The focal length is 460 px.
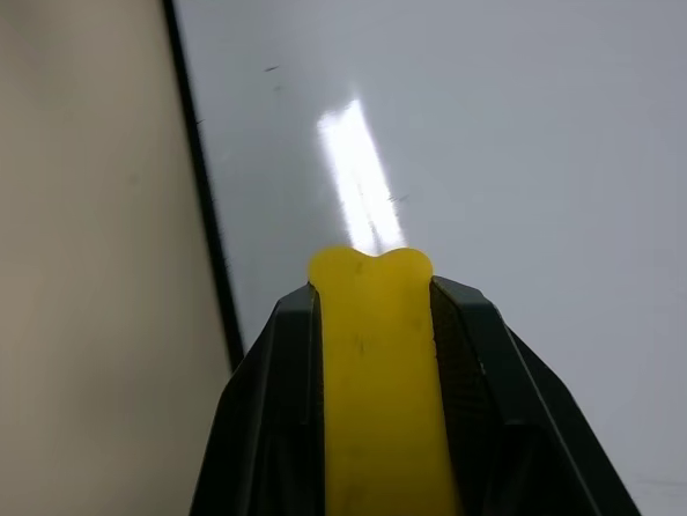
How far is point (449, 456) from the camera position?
7.7cm

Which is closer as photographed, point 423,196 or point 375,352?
point 375,352

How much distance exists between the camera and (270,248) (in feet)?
0.389

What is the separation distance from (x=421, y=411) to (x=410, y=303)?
2.1cm

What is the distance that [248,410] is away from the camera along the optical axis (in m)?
0.064

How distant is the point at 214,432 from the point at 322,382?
20 millimetres

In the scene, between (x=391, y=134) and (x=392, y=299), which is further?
(x=391, y=134)

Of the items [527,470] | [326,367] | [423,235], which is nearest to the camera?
[527,470]

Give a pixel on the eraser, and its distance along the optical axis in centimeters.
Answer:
(376, 385), 8.5 centimeters

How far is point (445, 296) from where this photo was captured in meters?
0.085

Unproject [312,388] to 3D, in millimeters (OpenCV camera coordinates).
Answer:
(-4, 18, 64)

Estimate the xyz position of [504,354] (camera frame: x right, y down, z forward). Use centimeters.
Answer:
(2.4, 1.5, 6.9)

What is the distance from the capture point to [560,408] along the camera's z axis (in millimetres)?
64

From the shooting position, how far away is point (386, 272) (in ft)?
0.312

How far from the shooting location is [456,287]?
9.0 cm

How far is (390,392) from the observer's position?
0.085 meters

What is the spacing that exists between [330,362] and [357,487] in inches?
0.89

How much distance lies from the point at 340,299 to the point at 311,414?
0.111 ft
